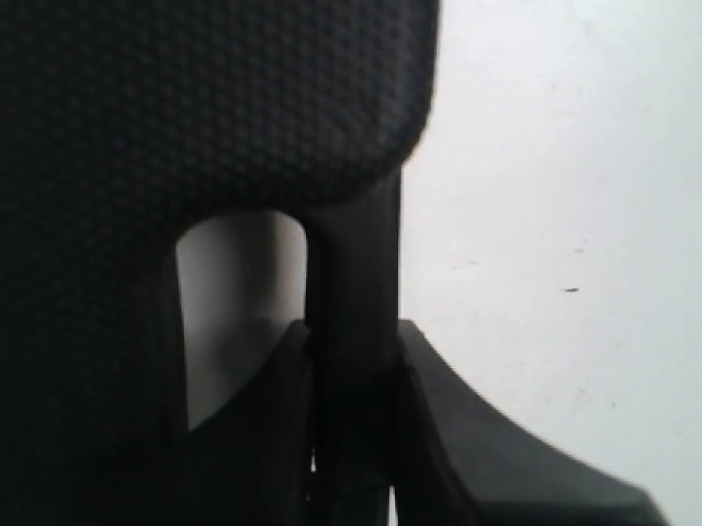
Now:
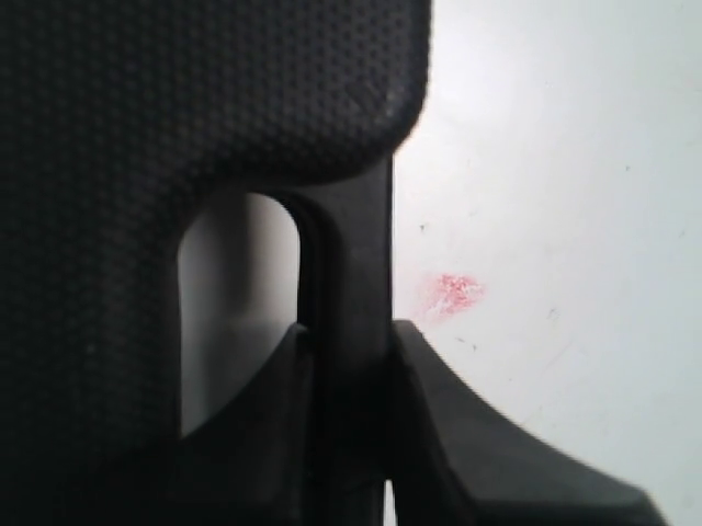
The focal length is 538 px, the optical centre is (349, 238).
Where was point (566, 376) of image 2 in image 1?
out of view
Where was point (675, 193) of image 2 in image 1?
out of view
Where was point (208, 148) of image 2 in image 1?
moved
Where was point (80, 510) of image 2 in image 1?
on the gripper
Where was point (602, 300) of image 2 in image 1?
out of view
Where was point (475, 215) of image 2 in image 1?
out of view
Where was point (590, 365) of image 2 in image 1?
out of view
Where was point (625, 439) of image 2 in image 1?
out of view
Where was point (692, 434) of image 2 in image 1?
out of view
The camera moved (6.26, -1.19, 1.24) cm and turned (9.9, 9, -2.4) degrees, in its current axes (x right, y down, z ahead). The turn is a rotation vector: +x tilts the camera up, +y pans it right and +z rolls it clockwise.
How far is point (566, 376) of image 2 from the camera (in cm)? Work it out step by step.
In image 1: out of view, so can't triangulate
Depth by eye ≈ 17.5 cm
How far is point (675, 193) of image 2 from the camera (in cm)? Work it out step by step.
In image 1: out of view, so can't triangulate
Depth by eye ≈ 18.3 cm
